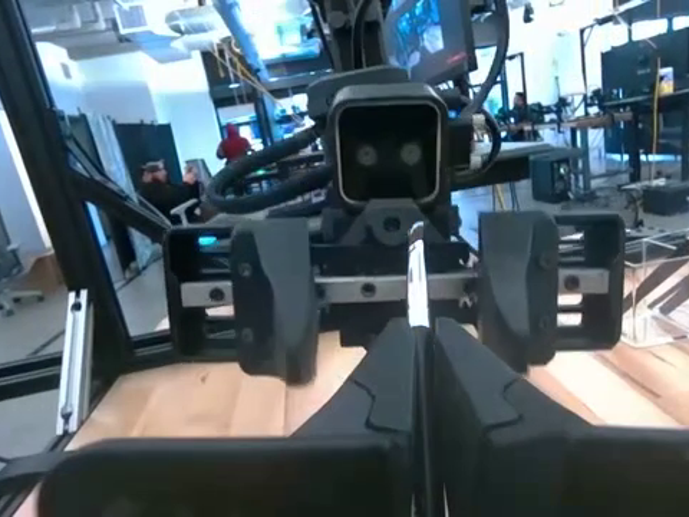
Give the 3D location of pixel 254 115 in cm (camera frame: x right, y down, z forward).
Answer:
(-84.1, -135.5, 448.2)

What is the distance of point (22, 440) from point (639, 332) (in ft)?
1.961

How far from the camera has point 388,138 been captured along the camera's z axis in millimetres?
199

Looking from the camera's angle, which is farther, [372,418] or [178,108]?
[178,108]

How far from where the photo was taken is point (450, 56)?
0.838 m

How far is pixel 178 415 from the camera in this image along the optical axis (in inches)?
17.00

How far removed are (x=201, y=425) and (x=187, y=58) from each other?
4.758 m

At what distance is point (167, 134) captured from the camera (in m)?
4.542

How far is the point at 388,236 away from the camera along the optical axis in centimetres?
19.4

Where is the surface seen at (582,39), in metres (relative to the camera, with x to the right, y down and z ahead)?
(2.208, -2.033, 4.172)

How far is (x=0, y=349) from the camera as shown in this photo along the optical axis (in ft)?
10.005

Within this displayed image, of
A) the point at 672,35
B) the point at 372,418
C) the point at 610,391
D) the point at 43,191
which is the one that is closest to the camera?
the point at 372,418

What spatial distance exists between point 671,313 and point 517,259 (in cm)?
34.2

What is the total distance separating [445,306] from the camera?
0.186 m

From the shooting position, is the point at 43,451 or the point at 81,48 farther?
the point at 81,48

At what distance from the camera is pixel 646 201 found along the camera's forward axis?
3564mm

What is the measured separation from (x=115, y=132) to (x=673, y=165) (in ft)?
16.404

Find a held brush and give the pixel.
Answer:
(418, 287)
